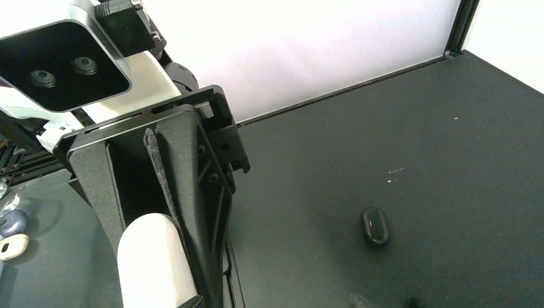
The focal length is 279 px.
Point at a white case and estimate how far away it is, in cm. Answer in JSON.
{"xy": [154, 259], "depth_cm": 10.9}
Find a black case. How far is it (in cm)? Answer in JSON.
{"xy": [374, 226], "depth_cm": 43.9}
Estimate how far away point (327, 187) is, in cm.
52.6
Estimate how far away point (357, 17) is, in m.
0.650
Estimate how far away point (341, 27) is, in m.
0.657
